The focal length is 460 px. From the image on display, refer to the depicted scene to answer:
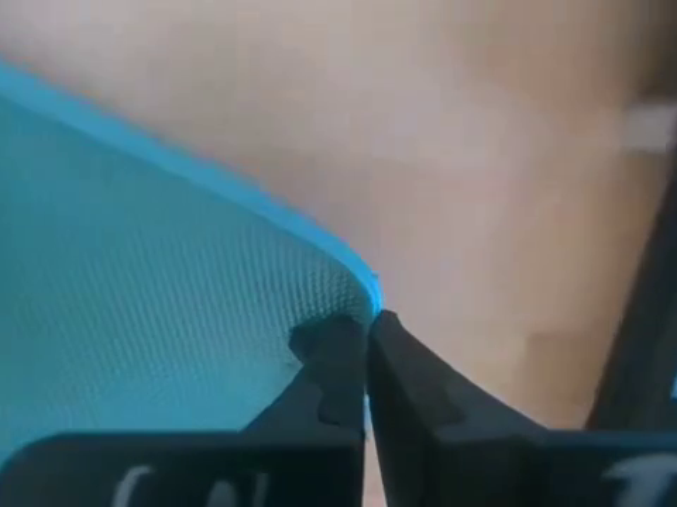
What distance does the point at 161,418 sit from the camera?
0.127 meters

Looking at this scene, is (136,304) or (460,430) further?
(136,304)

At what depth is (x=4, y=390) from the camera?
4.65 inches

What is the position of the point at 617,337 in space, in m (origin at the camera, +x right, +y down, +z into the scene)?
(0.093, 0.028, 0.154)

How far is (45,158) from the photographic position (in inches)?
4.04

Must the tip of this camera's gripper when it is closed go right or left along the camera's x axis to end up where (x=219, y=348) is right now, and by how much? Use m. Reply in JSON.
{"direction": "left", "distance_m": 0.040}

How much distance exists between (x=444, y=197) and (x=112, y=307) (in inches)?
3.62

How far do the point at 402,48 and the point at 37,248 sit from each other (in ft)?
0.327

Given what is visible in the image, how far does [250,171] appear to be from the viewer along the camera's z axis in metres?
0.111

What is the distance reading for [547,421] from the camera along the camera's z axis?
0.162 m

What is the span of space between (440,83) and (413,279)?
0.172 ft

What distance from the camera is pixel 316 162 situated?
0.113 m

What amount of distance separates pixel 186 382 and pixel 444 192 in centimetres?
8.7

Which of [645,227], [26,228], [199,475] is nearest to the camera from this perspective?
[199,475]

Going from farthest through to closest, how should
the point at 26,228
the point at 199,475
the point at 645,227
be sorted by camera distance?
the point at 645,227, the point at 26,228, the point at 199,475

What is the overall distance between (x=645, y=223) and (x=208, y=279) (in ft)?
0.429

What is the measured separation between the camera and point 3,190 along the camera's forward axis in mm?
103

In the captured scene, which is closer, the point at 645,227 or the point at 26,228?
the point at 26,228

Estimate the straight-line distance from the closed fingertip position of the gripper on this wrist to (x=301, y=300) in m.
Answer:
0.023

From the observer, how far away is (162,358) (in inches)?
4.82

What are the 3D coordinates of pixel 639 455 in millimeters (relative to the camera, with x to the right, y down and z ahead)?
(24, 16, 37)

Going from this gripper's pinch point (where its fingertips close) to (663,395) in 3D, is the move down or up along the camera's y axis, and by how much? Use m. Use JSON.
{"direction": "down", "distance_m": 0.024}

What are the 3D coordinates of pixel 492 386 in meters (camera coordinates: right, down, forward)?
(0.051, 0.044, 0.152)

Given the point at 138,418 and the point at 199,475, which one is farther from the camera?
the point at 138,418

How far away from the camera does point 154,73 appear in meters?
0.098

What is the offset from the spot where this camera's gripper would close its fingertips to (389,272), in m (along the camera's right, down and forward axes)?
(0.007, -0.014, 0.019)
